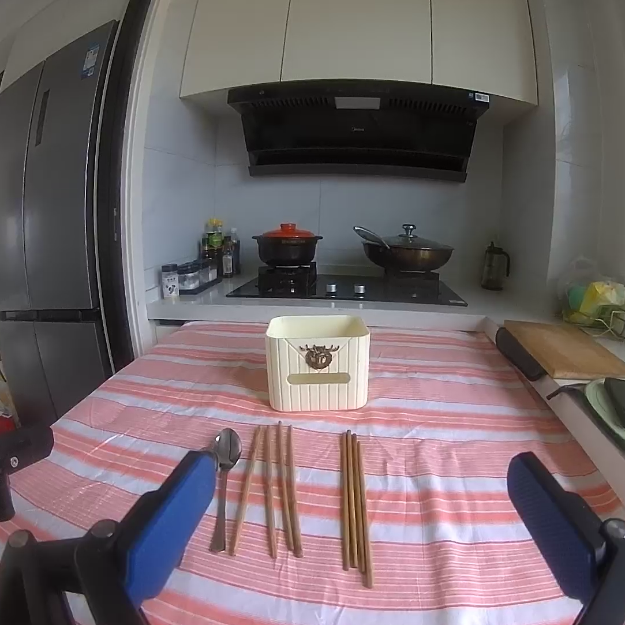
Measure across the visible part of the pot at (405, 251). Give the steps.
True size ≈ 29.4 cm
Opposite edges: (364, 248), (452, 248)
Apparent size = 452 - 364 = 88 px
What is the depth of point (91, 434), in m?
0.43
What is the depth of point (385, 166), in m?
1.27
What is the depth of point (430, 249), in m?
1.09
